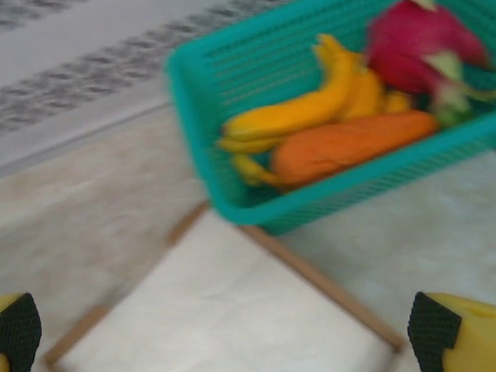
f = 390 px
### Where is the pink dragon fruit located at (419, 46) relative to my fingertips, in my own frame, in centimetres?
right by 19.9, up by 1.5, forward by 33.2

### Where's the orange vegetable located at (350, 144) relative to the claw, left or right?
right

### The orange vegetable located at (350, 144) — how far ahead of the fingertips along the approach axis, in centimetres? Leave out the unit.
24.7

